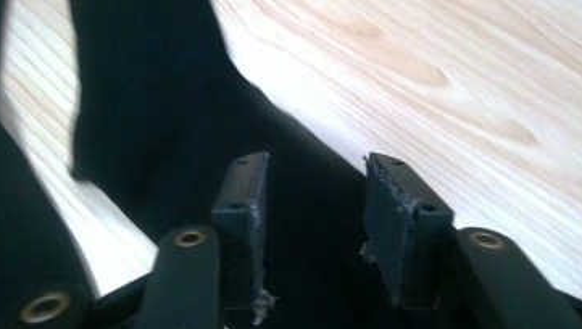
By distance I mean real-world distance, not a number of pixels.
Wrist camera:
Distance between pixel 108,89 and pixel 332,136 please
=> The distance is about 109 millimeters.
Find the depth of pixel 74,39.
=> Depth: 176 millimeters.
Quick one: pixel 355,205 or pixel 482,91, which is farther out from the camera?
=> Pixel 482,91, it's more distant.
